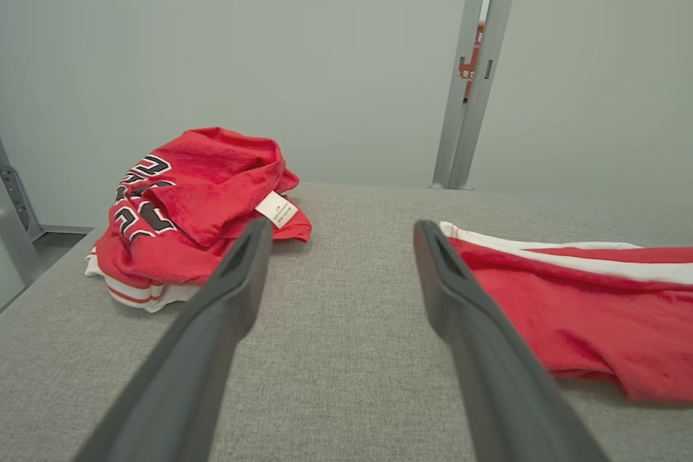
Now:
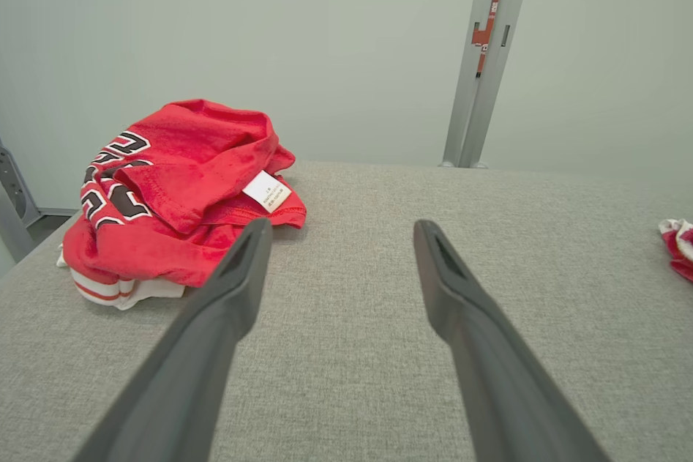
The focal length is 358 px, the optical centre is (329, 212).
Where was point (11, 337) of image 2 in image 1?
[49, 337]
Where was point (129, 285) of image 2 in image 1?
[159, 289]
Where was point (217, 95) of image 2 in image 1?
[221, 119]
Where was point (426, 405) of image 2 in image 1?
[419, 390]
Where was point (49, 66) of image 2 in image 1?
[61, 89]
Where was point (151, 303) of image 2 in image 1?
[176, 306]
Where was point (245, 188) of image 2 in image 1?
[257, 206]
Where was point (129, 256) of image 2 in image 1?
[162, 263]
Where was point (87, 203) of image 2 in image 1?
[120, 218]
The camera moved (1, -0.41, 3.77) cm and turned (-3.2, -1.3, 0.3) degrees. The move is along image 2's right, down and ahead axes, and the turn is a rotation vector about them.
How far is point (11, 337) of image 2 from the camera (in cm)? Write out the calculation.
In image 1: (49, 337)
Lens distortion: too large to triangulate
Depth ≈ 22.3 cm
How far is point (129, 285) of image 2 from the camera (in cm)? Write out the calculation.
In image 1: (159, 289)
Lens distortion: small
With the camera's turn undone = (159, 289) rotated by (3.2, 1.3, -0.3) degrees = (171, 268)
Disparity in x = 171 - 129 = 42 px
Pixels from centre = 171 - 329 = -158 px
Depth = (focal length × move right - pixels from centre × move ahead) / disparity = (358 × 1 - (-158) × 3.77) / 42 = (358 - (-595.66)) / 42 = 953.66 / 42 = 22.7 cm
